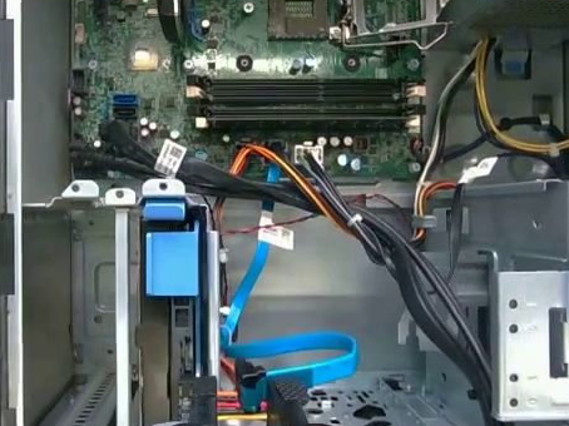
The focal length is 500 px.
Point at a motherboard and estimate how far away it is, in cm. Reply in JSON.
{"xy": [236, 24], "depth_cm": 34.6}
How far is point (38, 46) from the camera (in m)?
0.269
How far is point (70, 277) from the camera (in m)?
0.353
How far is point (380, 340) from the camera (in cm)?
36.2
